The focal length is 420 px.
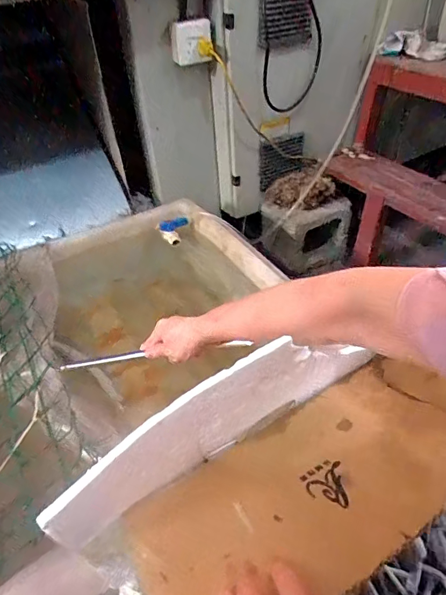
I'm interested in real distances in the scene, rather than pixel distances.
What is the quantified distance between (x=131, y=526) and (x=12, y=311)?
2.005 ft

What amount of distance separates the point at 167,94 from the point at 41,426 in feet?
2.867

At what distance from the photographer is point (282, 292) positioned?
428mm

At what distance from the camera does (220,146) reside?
1.197 meters

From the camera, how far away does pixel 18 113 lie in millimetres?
1082

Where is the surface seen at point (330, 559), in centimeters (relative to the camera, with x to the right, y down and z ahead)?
(7.8, 18.9, 30.0)

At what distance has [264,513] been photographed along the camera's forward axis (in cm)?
35.6

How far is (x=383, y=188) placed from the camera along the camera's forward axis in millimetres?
1101

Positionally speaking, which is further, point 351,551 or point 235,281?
point 235,281

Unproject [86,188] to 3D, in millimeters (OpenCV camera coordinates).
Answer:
(-366, -292, 1118)

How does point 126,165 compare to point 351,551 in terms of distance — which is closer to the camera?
point 351,551

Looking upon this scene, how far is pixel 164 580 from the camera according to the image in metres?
0.321

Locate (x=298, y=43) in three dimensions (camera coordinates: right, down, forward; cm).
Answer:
(19.6, -65.9, 108.0)

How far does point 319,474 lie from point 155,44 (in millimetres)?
1027

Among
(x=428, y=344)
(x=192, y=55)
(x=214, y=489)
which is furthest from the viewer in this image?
(x=192, y=55)

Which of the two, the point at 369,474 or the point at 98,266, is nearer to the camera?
the point at 369,474

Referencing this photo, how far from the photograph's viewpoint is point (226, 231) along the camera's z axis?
1.069m

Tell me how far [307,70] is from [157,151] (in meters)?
0.478

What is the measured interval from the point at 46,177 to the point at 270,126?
62.3cm

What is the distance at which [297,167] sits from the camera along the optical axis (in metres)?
1.222

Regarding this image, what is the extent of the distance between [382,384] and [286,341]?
0.137 meters

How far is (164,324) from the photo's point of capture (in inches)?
22.89

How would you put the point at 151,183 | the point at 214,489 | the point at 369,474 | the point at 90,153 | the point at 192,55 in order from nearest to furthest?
the point at 369,474
the point at 214,489
the point at 192,55
the point at 90,153
the point at 151,183
